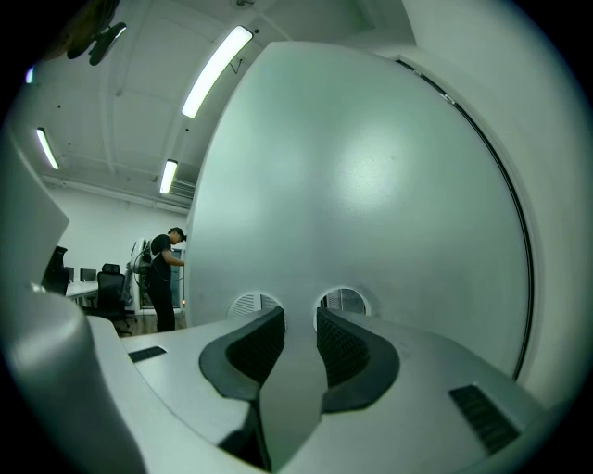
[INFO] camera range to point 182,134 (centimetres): 196.6
